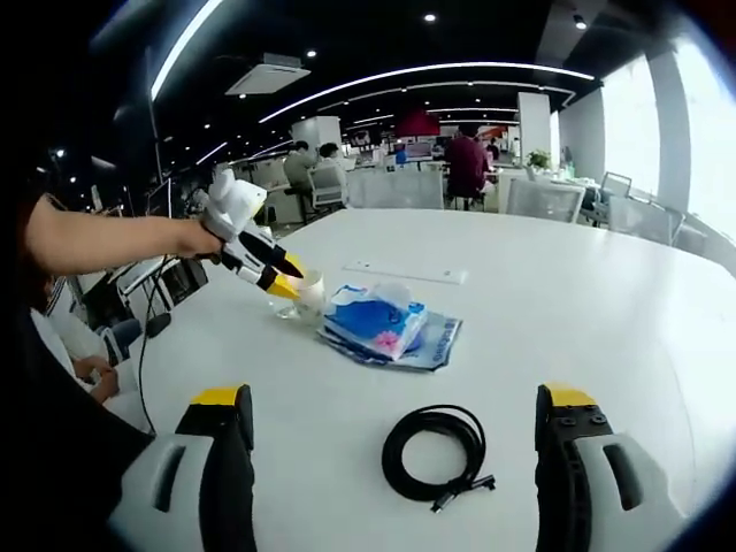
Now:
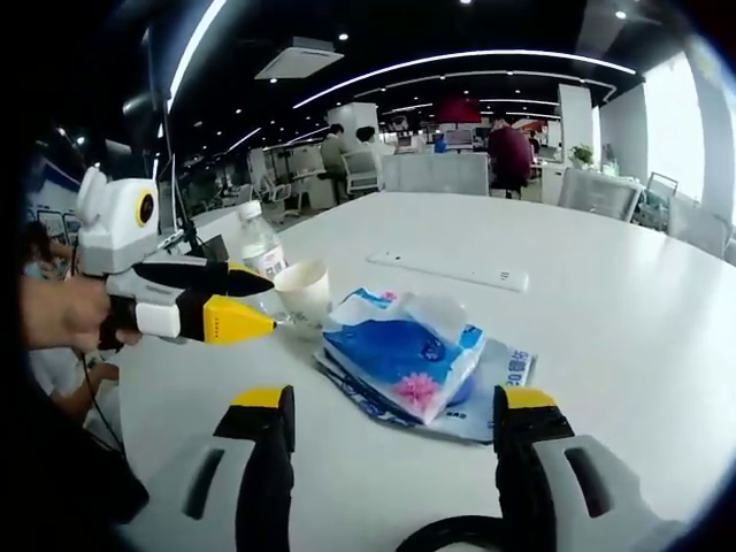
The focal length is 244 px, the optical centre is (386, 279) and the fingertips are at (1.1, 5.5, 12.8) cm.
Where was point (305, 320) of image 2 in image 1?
[309, 309]
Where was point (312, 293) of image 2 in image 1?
[313, 291]
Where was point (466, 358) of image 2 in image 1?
[413, 318]
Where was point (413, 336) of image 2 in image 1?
[382, 309]
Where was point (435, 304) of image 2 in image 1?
[392, 288]
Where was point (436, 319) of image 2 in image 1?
[394, 297]
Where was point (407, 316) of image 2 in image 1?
[377, 298]
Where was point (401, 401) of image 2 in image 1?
[378, 348]
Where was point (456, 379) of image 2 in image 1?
[408, 331]
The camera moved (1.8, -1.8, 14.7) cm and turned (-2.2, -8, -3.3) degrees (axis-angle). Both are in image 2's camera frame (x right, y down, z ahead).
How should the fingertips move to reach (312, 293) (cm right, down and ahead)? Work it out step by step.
In image 1: (313, 291)
Lens distortion: small
Without the rotation = (313, 291) rotated by (2.2, 8, 3.3) degrees = (349, 278)
Parallax in x = 349 − 312 = 37 px
Pixels from centre = 349 − 386 = -37 px
Depth = (focal length × move right − pixels from centre × move ahead) / parallax = (244 × 1.8 − (-37) × 14.7) / 37 = (439.2 − (-543.9)) / 37 = 983.1 / 37 = 26.6 cm
Right of the camera ≈ -8.3 cm
Down from the camera ≈ 1.6 cm
From the fingertips = (right, down, depth) − fingertips = (-8.3, 1.6, 26.6) − (1.1, 5.5, 12.8) = (-9.4, -3.9, 13.8) cm
Between the fingers? no
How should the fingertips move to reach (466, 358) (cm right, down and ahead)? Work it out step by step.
In image 1: (413, 318)
Lens distortion: too large to triangulate
Depth ≈ 18.4 cm
Right of the camera ≈ 6.5 cm
Down from the camera ≈ 6.4 cm
From the fingertips = (right, down, depth) − fingertips = (6.5, 6.4, 18.4) − (1.1, 5.5, 12.8) = (5.4, 0.9, 5.6) cm
Between the fingers? no
